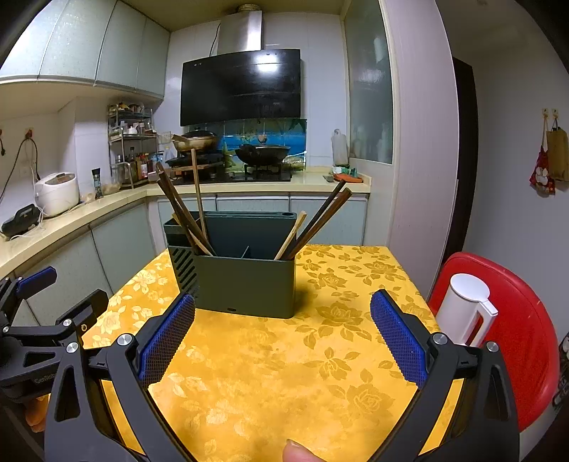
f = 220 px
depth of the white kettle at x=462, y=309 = 38.7 cm.
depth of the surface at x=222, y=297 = 35.0 cm.
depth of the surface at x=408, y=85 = 56.7 cm.
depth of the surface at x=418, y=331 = 7.1 cm.
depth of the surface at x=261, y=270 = 31.8 cm.
